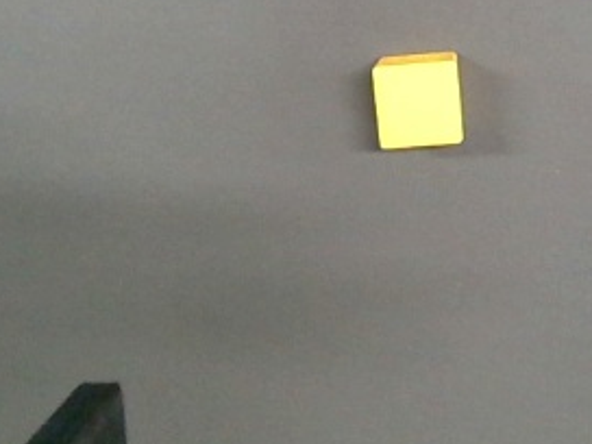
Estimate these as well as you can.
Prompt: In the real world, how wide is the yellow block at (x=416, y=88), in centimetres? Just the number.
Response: 4.9

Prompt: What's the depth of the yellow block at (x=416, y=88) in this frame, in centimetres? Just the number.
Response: 50.3

